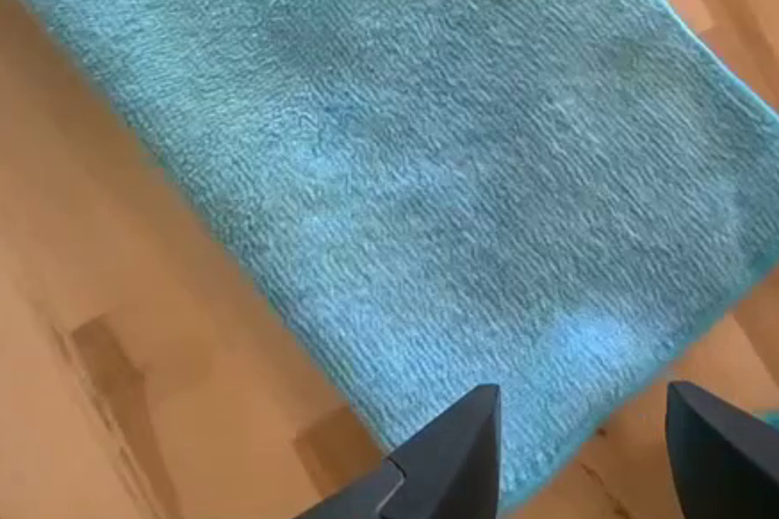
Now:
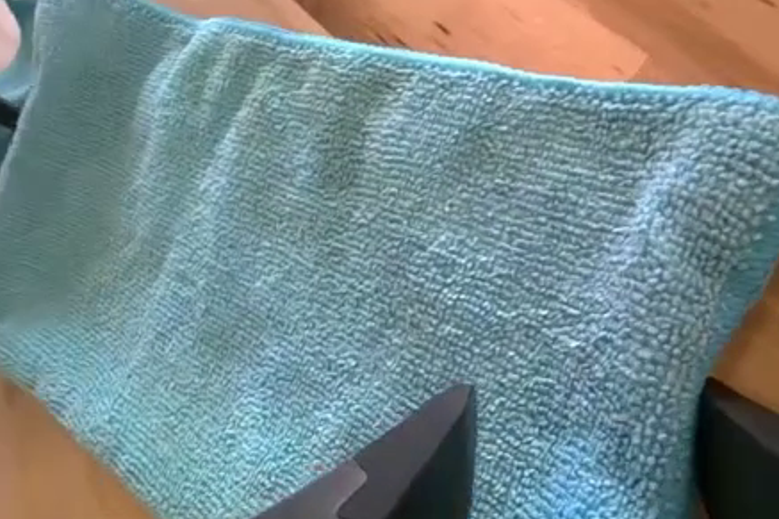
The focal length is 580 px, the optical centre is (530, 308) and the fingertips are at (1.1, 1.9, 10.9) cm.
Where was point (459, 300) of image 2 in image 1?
[560, 155]
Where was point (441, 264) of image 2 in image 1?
[559, 121]
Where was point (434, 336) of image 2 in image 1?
[531, 170]
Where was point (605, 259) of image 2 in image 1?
[677, 193]
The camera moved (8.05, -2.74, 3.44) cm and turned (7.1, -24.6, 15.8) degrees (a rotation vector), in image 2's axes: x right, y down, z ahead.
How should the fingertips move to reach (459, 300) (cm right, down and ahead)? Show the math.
Same point in image 1: (560, 155)
Lens distortion: small
Without the rotation = (560, 155) rotated by (-7.1, 24.6, -15.8) degrees = (786, 179)
Disparity in x = 786 - 459 = 327 px
Pixels from centre = 786 - 530 = 256 px
Depth = (focal length * move right - pixels from centre * move ahead) / disparity = (580 * 8.05 - 256 * 3.44) / 327 = (4669 - 880.64) / 327 = 3788.36 / 327 = 11.6 cm
Right of the camera = (x - centre x) * depth / focal length = (459 - 530) * 11.6 / 580 = -1.4 cm
Down from the camera = (y - centre y) * depth / focal length = (300 - 308) * 11.6 / 580 = -0.2 cm
Offset = (right, down, depth) - fingertips = (-1.4, -0.2, 11.6) - (1.1, 1.9, 10.9) = (-2.5, -2.1, 0.7) cm
Would closing now pinch that exact spot? maybe
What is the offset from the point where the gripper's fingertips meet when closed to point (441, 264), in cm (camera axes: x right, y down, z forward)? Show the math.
Same point in image 1: (559, 121)
Lens distortion: small
Without the rotation = (559, 121) rotated by (-7.1, 24.6, -15.8) degrees = (773, 146)
Disparity in x = 773 - 441 = 332 px
Pixels from centre = 773 - 530 = 243 px
Depth = (focal length * move right - pixels from centre * move ahead) / disparity = (580 * 8.05 - 243 * 3.44) / 332 = (4669 - 835.92) / 332 = 3833.08 / 332 = 11.5 cm
Right of the camera = (x - centre x) * depth / focal length = (441 - 530) * 11.5 / 580 = -1.8 cm
Down from the camera = (y - centre y) * depth / focal length = (264 - 308) * 11.5 / 580 = -0.9 cm
Offset = (right, down, depth) - fingertips = (-1.8, -0.9, 11.5) - (1.1, 1.9, 10.9) = (-2.9, -2.8, 0.6) cm
Would closing now pinch that exact spot? no
